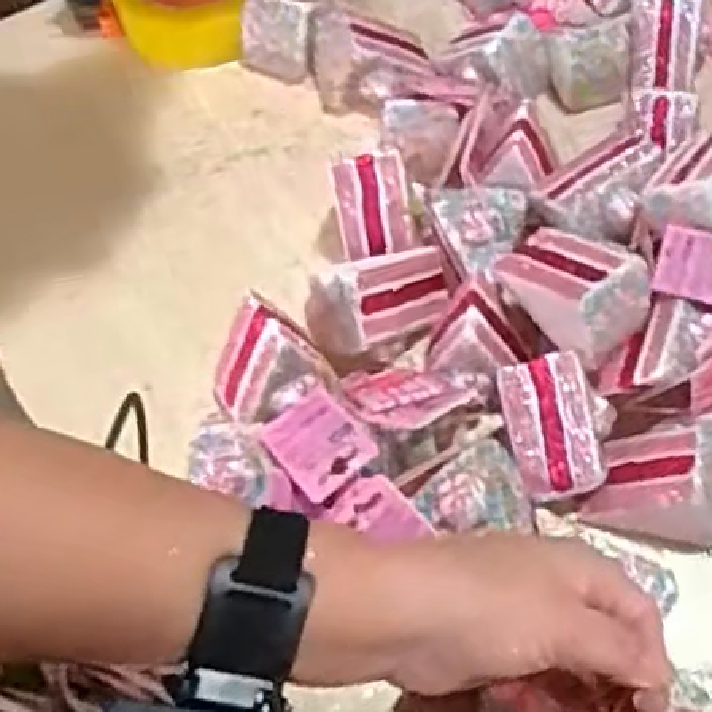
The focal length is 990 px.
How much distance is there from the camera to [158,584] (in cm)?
37.2

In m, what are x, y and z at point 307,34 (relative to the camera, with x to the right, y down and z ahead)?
(-0.036, -0.250, 0.752)

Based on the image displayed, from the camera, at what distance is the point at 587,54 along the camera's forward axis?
0.70 metres

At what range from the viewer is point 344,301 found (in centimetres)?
61.7

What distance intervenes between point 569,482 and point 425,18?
0.45m

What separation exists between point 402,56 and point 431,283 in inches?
8.19

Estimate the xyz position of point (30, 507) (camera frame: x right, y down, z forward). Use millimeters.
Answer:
(-104, 48, 361)

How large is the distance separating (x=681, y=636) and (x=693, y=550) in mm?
53

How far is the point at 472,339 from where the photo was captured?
58.4cm

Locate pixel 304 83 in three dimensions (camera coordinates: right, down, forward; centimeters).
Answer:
(-3.9, -21.9, 78.2)

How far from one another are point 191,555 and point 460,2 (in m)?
0.59

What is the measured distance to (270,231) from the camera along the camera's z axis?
2.388ft

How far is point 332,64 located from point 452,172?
0.459 feet

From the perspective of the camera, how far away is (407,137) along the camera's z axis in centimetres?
69.8

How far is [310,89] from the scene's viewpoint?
2.563 feet

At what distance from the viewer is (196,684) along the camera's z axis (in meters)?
0.38

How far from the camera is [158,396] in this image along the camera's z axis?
2.226ft
